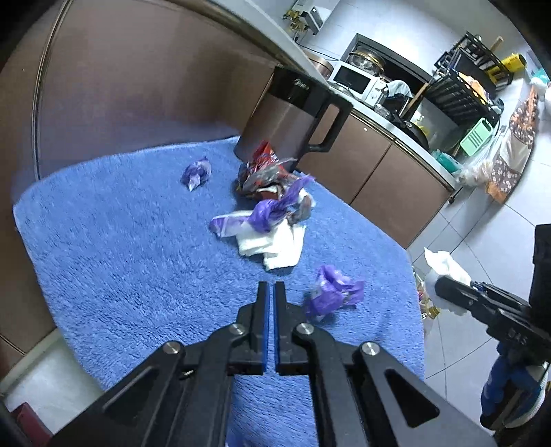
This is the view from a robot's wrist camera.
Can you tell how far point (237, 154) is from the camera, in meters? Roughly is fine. Around 0.45 meters.
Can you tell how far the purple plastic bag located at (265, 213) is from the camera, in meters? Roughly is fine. Around 0.23 meters.
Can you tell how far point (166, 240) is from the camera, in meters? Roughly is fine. Around 0.20 meters.
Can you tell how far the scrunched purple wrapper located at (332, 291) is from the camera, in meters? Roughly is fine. Around 0.19 meters.
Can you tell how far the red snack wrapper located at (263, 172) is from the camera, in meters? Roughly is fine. Around 0.28 meters.
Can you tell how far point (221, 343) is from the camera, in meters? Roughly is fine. Around 0.07 meters.
